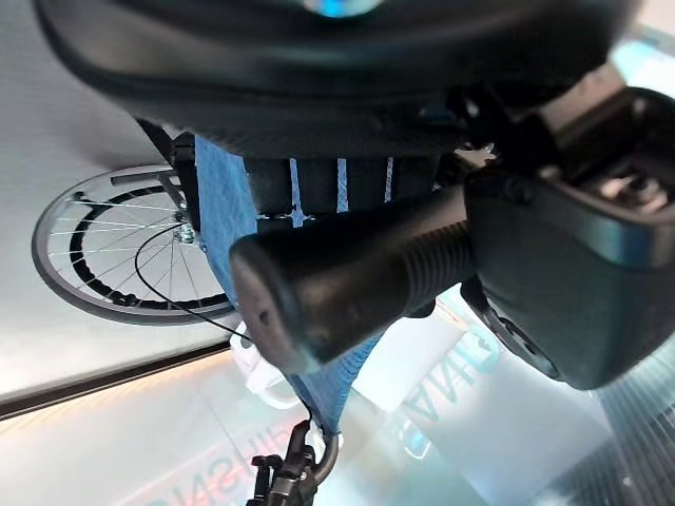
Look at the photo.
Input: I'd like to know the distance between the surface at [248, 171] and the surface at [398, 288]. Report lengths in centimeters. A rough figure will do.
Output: 6
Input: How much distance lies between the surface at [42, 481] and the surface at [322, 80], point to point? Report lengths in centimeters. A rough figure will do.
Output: 133
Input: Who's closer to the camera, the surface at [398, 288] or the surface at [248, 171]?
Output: surface at [398, 288]
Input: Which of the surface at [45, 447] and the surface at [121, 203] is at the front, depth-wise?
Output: surface at [121, 203]
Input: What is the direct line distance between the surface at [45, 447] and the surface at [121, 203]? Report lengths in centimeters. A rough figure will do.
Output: 79
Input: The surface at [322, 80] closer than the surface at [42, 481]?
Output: yes
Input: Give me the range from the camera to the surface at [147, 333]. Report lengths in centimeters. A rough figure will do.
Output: 115
